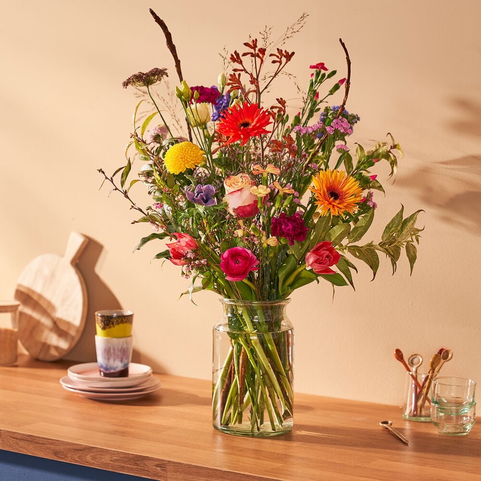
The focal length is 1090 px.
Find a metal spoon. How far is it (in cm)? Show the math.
Pixel: (414, 369)
Edges: (413, 416), (415, 354)
Size in the image = √((415 - 413)² + (416 - 354)²) = 62 px
Actual size ≈ 12.0 cm
Depth = focal length × actual size / size in the image = 1090 × 12.0 / 62 = 211.0 cm
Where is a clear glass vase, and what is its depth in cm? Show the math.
Pixel: (253, 369)
Edges: (252, 436), (253, 301)
Size in the image = √((253 - 252)² + (436 - 301)²) = 135 px
Actual size ≈ 24.0 cm
Depth = focal length × actual size / size in the image = 1090 × 24.0 / 135 = 193.8 cm
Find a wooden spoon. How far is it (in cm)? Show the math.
Pixel: (429, 380)
Edges: (419, 412), (437, 353)
Size in the image = √((437 - 419)² + (412 - 353)²) = 62 px
Actual size ≈ 11.7 cm
Depth = focal length × actual size / size in the image = 1090 × 11.7 / 62 = 205.7 cm
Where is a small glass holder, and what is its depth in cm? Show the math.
Pixel: (415, 398)
Edges: (414, 372), (417, 420)
Size in the image = √((417 - 414)² + (420 - 372)²) = 48 px
Actual size ≈ 9.1 cm
Depth = focal length × actual size / size in the image = 1090 × 9.1 / 48 = 206.6 cm
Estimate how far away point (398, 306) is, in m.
2.117
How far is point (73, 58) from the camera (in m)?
2.402
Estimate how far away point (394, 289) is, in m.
2.118
